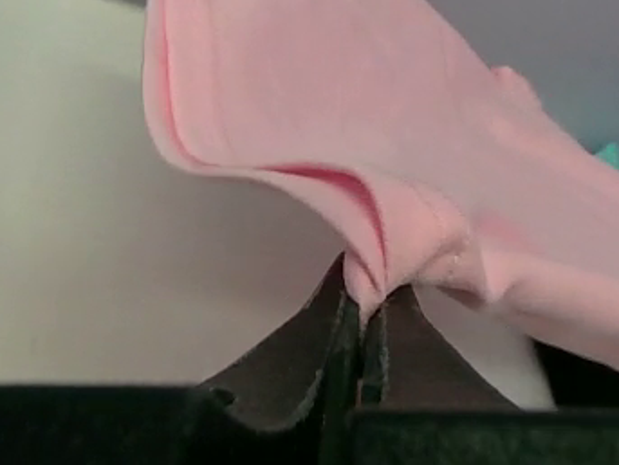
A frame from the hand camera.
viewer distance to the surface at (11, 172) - 533 mm
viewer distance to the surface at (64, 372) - 497 mm
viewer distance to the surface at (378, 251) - 128 mm
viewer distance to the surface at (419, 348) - 93 mm
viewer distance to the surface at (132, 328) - 530 mm
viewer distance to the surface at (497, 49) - 736 mm
